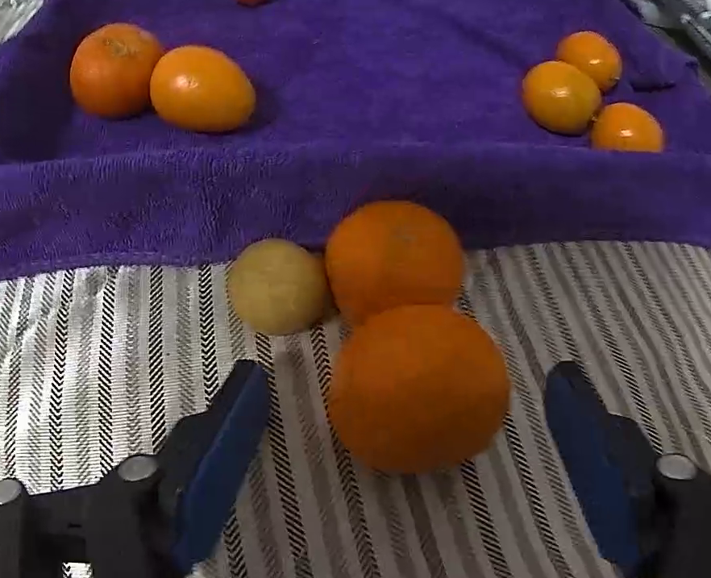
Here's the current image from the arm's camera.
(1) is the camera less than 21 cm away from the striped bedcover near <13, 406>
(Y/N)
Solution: Y
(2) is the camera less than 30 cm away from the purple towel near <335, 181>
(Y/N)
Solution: Y
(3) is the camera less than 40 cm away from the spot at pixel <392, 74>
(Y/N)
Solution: Y
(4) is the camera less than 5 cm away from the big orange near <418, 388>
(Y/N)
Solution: N
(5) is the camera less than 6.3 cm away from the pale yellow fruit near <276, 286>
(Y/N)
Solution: N
